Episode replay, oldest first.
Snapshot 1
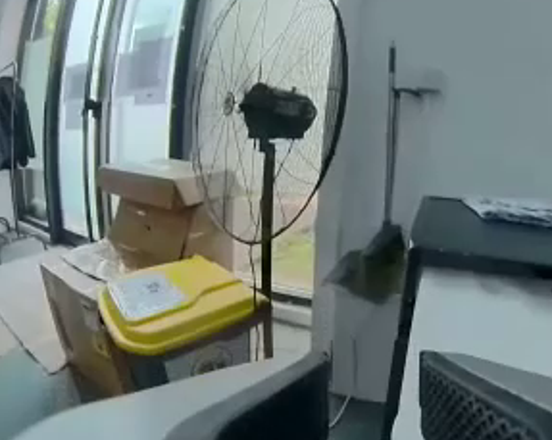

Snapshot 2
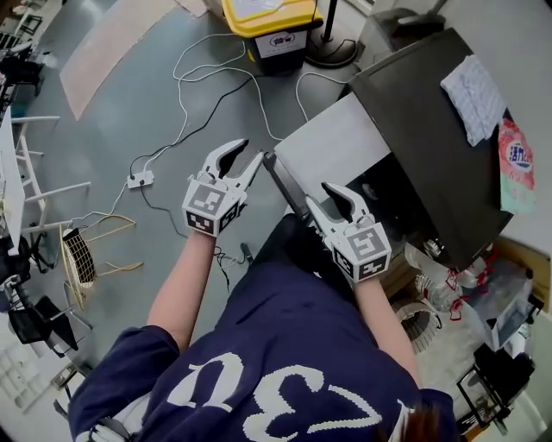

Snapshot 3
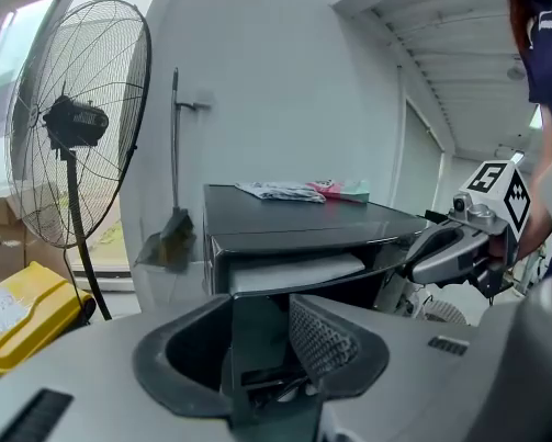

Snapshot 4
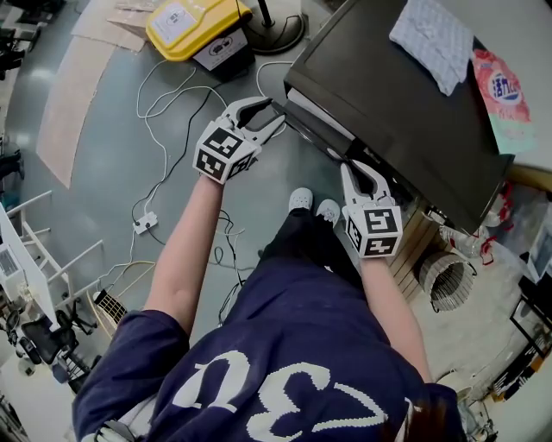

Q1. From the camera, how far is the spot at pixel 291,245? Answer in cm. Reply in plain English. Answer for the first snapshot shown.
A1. I'd say 181.0 cm.

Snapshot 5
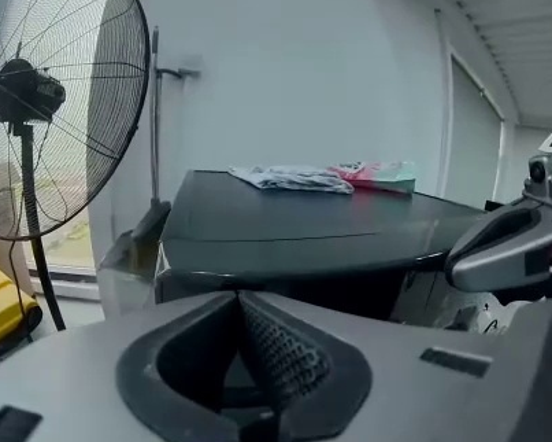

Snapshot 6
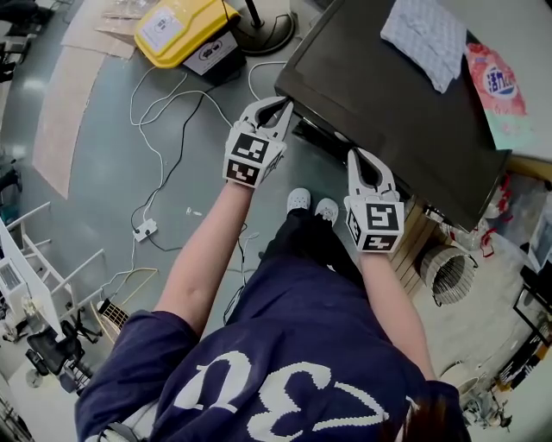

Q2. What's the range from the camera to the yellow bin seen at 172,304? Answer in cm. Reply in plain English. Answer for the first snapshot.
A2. Depth: 75.9 cm.

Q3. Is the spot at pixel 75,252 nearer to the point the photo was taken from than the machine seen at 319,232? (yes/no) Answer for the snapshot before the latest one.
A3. no

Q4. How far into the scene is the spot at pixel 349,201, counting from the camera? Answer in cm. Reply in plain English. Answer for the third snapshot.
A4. The camera is 55.1 cm from the spot at pixel 349,201.

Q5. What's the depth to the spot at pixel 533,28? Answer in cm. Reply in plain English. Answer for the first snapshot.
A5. That's 65.1 cm.

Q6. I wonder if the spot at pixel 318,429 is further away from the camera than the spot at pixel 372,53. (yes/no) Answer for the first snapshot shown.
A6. no

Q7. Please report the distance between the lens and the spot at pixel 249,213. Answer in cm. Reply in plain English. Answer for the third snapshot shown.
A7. Its depth is about 27.3 cm.

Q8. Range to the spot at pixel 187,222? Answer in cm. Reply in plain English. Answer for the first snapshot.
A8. 122.7 cm, roughly.

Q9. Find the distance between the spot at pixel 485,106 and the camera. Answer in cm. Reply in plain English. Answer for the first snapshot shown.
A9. It's about 79.9 cm away.

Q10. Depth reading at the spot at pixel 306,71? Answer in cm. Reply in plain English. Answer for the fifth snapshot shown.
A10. I'd say 82.4 cm.

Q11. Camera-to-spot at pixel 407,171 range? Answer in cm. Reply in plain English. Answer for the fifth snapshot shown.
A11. Close to 47.6 cm.

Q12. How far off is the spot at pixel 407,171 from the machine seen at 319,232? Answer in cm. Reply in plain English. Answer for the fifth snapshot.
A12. That's roughly 43.2 cm.

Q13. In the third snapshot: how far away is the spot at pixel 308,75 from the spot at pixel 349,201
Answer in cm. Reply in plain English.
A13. I'd say 93.0 cm.

